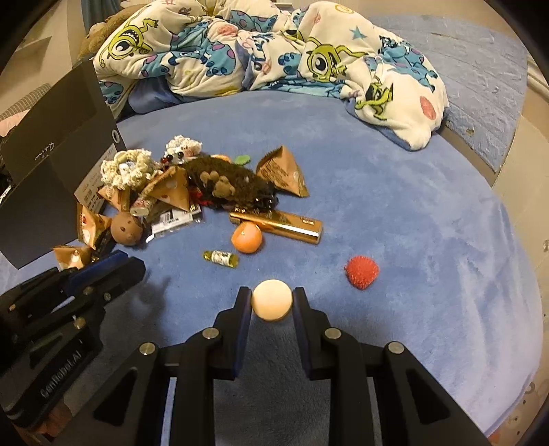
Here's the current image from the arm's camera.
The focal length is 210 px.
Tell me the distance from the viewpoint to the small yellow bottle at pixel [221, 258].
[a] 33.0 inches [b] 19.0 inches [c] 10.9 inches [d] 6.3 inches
[d] 6.3 inches

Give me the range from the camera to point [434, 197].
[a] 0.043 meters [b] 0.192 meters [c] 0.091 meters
[b] 0.192 meters

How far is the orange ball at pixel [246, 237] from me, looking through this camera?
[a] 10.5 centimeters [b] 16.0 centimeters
[b] 16.0 centimeters

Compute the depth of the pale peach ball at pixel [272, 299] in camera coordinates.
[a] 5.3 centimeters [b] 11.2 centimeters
[b] 11.2 centimeters

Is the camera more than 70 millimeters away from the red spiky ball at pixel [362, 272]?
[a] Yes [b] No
[a] Yes

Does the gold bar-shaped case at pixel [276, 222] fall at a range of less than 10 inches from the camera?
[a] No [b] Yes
[b] Yes

